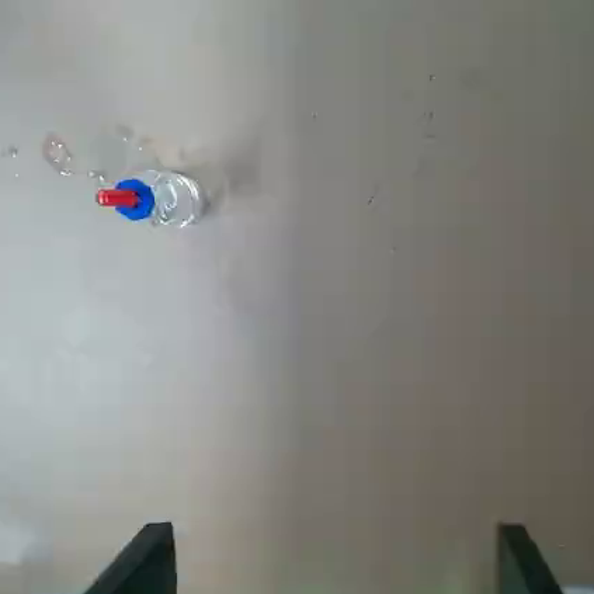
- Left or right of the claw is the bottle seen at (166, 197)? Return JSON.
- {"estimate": "left"}
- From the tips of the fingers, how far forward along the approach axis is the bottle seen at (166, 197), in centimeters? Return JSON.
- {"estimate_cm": 37}
